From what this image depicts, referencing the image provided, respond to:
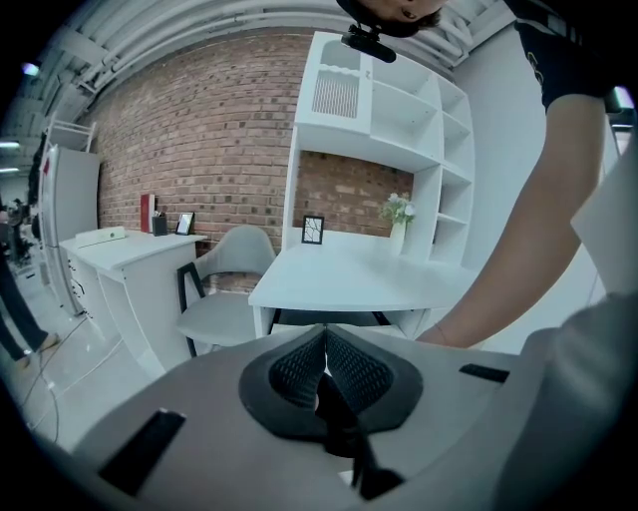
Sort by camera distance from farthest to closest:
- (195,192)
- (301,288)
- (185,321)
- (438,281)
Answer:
(195,192) > (185,321) > (438,281) > (301,288)

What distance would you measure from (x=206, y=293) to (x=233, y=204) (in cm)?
66.8

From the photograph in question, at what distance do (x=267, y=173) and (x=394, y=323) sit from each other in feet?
3.042

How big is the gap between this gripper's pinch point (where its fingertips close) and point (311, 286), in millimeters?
211

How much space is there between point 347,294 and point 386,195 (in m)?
0.798

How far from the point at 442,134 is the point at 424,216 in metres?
0.445

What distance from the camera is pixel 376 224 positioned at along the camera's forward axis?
0.902 m

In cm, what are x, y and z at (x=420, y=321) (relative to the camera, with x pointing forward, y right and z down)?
(31.9, 25.1, 17.5)

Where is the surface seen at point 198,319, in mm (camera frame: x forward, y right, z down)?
(525, -534, 298)

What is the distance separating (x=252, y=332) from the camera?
53.2 cm

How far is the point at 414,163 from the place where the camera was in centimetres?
63.5

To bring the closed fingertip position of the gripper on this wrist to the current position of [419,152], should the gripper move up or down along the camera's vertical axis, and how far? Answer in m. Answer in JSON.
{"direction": "up", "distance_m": 0.503}

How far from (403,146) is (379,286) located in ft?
1.983

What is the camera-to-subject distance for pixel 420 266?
57.7 cm

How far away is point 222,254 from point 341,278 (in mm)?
728

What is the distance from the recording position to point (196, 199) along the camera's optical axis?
0.760 metres

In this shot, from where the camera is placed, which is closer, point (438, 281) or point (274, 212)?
point (438, 281)

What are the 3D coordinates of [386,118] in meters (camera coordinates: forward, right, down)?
(0.670, 0.388, -0.788)

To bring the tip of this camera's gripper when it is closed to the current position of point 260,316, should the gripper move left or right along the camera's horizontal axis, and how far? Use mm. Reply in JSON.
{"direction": "left", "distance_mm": 127}

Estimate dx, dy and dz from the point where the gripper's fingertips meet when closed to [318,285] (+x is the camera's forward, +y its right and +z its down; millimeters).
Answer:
(217, -12, 21)

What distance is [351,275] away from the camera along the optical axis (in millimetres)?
407

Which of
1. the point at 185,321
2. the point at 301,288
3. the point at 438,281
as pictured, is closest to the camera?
the point at 301,288

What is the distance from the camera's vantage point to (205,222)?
31.54 inches

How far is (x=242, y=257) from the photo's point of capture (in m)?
0.808

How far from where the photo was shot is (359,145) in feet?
1.923

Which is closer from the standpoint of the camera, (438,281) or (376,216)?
(438,281)
